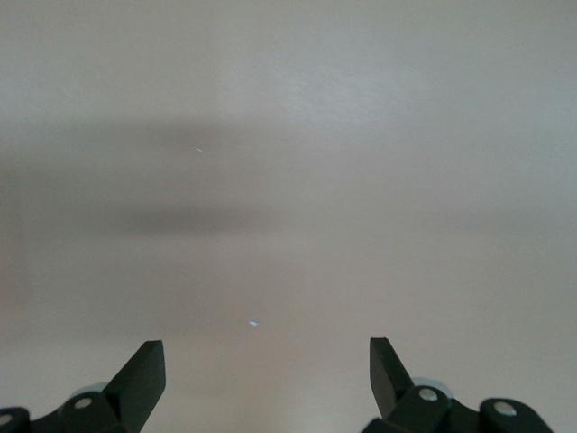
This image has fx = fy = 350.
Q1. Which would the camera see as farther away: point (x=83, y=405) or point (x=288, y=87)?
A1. Point (x=288, y=87).

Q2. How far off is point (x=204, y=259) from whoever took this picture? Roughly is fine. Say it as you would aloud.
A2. Forty-six centimetres.

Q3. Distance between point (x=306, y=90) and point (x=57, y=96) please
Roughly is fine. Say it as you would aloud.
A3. Twenty-eight centimetres.

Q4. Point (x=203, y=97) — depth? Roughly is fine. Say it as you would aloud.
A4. Forty centimetres.

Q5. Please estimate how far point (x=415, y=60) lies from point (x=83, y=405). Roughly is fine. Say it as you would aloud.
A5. Forty-four centimetres.

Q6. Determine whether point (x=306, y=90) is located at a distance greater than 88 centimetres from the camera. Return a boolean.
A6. False

